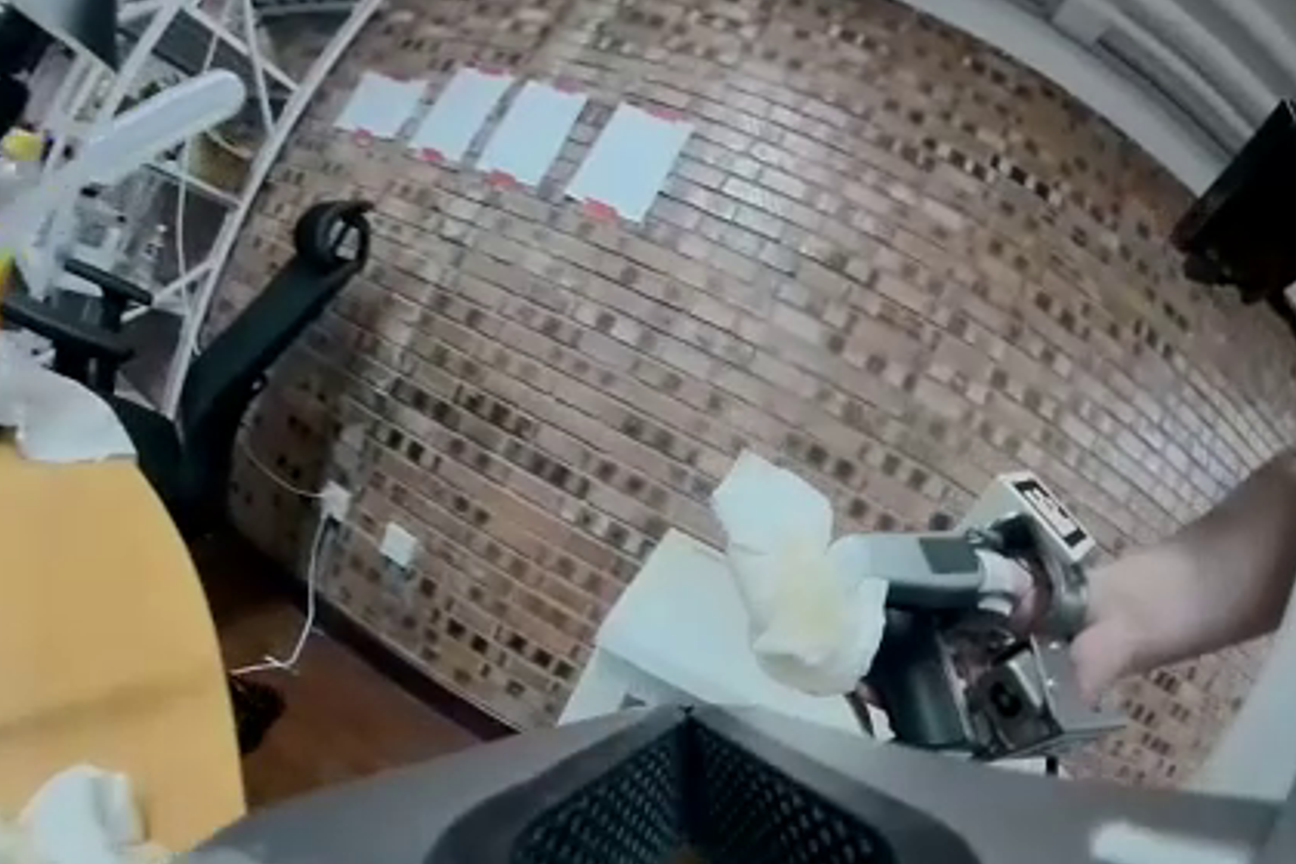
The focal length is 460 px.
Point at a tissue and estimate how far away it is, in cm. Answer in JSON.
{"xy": [813, 603], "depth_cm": 18.4}
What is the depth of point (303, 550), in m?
1.146
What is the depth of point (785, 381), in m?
1.017
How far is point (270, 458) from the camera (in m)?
1.172
